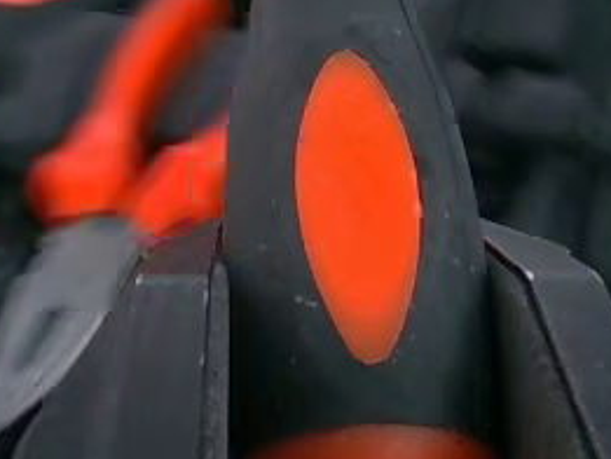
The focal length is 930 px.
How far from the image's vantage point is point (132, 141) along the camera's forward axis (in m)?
0.20

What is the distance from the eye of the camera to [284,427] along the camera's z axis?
7.3cm

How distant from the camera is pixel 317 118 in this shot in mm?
84

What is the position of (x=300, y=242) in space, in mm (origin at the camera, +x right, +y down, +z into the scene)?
(0, 1, 78)

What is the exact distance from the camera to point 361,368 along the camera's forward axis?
0.07 metres

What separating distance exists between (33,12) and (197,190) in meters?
0.08

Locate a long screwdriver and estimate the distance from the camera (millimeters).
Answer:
[354, 235], 78 millimeters

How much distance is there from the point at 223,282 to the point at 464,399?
0.073 feet

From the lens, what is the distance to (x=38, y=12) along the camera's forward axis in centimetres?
22.8

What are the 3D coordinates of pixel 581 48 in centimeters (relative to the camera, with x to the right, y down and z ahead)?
(6.4, -4.2, 21.7)

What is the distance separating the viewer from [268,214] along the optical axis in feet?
0.27

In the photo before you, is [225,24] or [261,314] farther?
[225,24]

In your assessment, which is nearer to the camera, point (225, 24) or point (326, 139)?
point (326, 139)

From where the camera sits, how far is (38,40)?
223 mm

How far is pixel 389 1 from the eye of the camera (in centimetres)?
9.5

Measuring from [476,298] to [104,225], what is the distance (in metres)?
0.12

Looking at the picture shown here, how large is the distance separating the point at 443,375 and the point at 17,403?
10.4 centimetres

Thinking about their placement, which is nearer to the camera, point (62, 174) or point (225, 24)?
point (62, 174)
